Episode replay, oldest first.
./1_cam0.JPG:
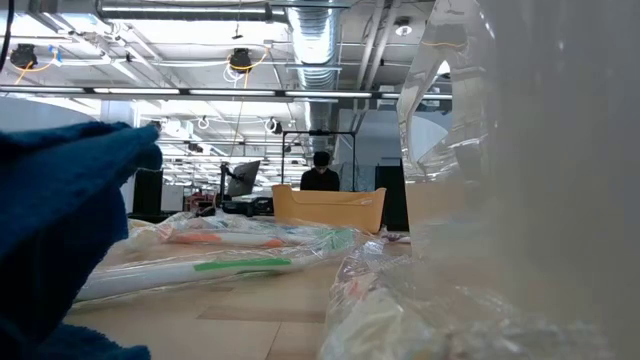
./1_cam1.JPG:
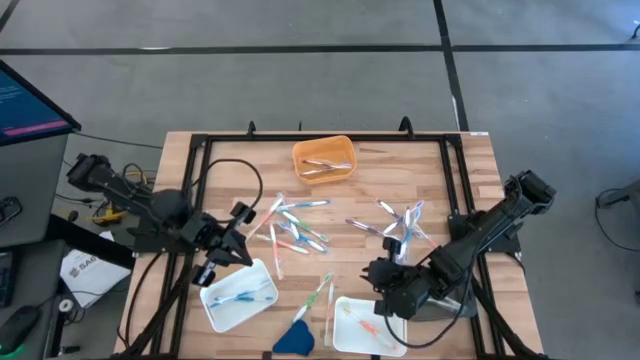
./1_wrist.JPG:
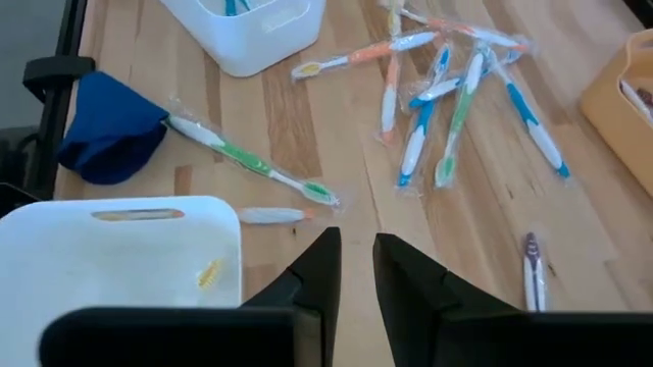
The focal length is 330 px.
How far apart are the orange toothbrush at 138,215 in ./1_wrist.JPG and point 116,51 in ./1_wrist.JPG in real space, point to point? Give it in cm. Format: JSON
{"result_cm": 22.9}

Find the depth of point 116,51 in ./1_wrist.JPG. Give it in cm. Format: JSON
{"result_cm": 35.2}

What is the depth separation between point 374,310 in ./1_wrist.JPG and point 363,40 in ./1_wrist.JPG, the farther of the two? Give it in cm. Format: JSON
{"result_cm": 12.9}

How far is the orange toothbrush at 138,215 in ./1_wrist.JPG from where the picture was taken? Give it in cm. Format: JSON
{"result_cm": 22.4}

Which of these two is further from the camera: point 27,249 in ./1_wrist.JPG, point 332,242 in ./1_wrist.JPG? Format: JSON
{"result": "point 27,249 in ./1_wrist.JPG"}

